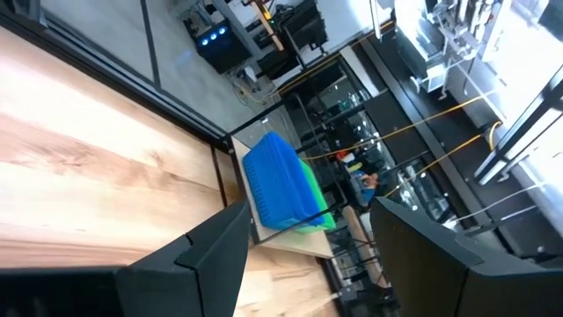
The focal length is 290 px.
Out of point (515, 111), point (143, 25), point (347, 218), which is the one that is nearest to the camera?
point (347, 218)

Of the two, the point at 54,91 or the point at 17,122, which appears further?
the point at 54,91

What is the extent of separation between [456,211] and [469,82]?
188.5 cm

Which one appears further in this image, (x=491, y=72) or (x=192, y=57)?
(x=491, y=72)

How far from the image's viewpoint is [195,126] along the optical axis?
463 millimetres

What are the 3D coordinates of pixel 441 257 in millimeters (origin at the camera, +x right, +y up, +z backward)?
(36, -22, -65)

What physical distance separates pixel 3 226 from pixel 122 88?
0.22m

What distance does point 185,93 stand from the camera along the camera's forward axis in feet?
8.50

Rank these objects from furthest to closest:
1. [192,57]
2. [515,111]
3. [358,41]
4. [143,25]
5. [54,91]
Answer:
[358,41]
[515,111]
[192,57]
[143,25]
[54,91]

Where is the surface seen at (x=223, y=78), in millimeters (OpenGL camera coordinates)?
(-816, 1098, -3788)

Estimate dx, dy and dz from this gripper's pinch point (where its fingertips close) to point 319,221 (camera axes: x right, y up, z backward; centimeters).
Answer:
(4.9, -8.1, -36.6)

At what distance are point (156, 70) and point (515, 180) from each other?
462.8 cm

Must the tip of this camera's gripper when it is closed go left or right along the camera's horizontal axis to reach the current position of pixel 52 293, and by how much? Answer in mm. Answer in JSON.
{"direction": "left", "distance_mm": 40}

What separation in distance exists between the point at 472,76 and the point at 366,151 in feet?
5.85

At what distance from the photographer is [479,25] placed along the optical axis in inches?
132.74

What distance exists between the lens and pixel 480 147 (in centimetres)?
408.8

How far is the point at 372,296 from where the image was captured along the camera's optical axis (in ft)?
2.40

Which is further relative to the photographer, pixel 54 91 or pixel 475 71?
pixel 475 71

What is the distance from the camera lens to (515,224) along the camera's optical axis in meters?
3.79

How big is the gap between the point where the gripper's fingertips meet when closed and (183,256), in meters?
0.06

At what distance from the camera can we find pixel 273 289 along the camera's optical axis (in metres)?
0.48

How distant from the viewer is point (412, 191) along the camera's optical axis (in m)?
4.17

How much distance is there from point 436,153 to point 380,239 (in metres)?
4.67

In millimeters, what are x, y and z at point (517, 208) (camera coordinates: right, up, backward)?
(3161, -634, -3817)

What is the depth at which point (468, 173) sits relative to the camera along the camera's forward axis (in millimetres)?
4052

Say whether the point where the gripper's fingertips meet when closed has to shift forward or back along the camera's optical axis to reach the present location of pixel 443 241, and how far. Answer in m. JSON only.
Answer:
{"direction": "back", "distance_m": 0.041}

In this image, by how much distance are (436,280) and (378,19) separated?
16.782ft
